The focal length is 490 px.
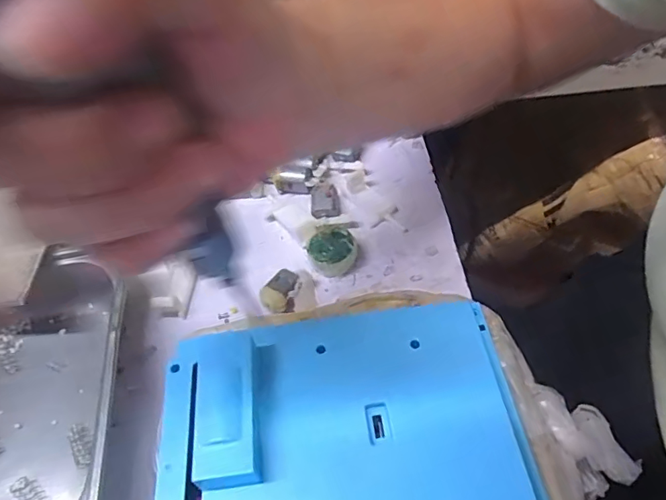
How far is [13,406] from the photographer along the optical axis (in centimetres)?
27.9

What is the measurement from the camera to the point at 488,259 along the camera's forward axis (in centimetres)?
78.9

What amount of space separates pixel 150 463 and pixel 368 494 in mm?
137

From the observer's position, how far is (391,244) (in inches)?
13.59

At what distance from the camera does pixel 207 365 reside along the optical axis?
0.711ft

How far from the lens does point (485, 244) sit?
792mm

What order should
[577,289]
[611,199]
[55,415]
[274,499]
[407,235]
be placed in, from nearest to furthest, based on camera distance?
[274,499] < [55,415] < [407,235] < [577,289] < [611,199]

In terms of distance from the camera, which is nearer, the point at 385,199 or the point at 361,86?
the point at 361,86

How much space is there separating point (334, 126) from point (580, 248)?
602 millimetres

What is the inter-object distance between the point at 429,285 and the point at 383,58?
162 millimetres

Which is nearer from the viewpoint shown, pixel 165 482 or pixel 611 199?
pixel 165 482

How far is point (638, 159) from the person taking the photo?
58.9 cm

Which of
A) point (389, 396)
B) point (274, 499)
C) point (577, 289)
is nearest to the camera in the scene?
point (274, 499)

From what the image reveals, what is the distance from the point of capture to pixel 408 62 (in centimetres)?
22.0

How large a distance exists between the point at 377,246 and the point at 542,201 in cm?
43.6

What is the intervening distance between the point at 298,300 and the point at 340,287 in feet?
0.134

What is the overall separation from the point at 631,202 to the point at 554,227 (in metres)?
0.095

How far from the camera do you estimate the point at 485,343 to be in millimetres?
244

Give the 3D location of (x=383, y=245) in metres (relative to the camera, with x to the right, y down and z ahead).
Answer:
(0.035, -0.003, 0.345)

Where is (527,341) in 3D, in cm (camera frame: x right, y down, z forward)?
(14.9, 7.0, 37.9)

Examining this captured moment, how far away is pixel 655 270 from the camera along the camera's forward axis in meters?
0.241

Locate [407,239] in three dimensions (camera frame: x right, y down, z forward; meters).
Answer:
(0.052, -0.007, 0.348)
